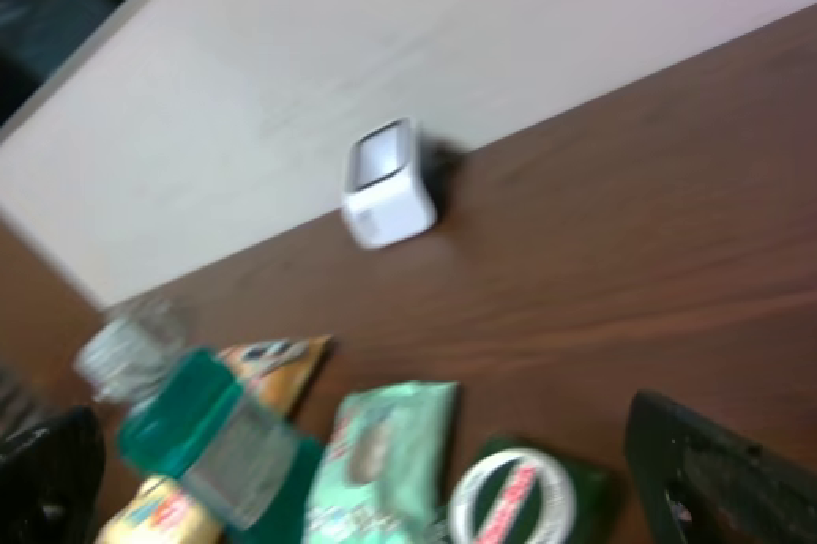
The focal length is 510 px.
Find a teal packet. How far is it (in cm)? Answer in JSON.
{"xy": [371, 502], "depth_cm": 26.3}
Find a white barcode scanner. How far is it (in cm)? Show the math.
Location: (388, 210)
Endpoints: (345, 198), (426, 171)
Size in pixels = sqrt((426 - 345)**2 + (198 - 171)**2) = 85 px
Real size ~ 8.8 cm
Distance from the camera = focal length * real size / size in pixels = 510 * 8.8 / 85 = 52.8 cm
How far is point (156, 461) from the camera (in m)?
0.26
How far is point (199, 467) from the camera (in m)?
0.27
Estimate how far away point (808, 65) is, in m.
0.38
